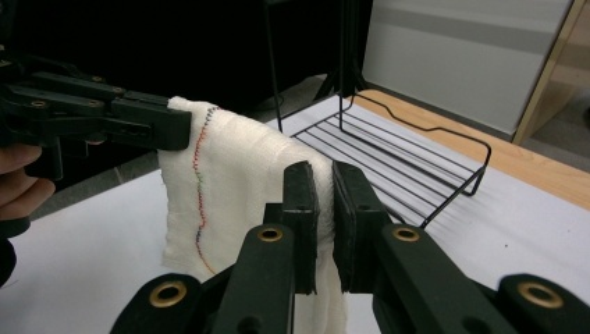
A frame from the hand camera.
Which sits closer to the camera, point [49, 82] or point [439, 100], in this frame?
Point [49, 82].

Looking at this photo, what's the depth of point [118, 215]?
35.2 centimetres.

Which one's further back, point [550, 109] or point [313, 144]?
Point [550, 109].

